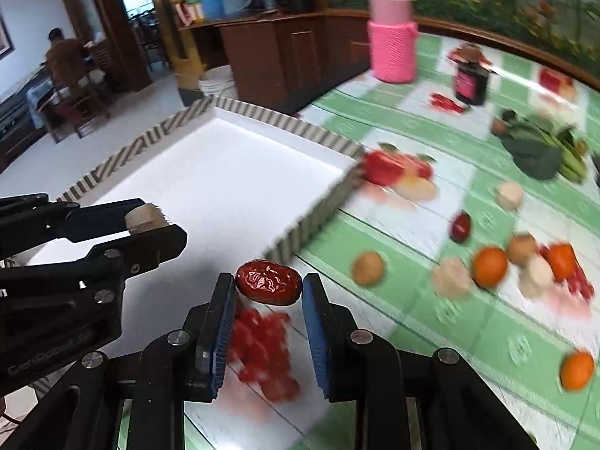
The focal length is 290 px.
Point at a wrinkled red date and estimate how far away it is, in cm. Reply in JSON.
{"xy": [269, 281], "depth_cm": 11.8}
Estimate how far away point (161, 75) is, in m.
3.452
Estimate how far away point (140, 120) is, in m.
2.445
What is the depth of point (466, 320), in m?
0.155
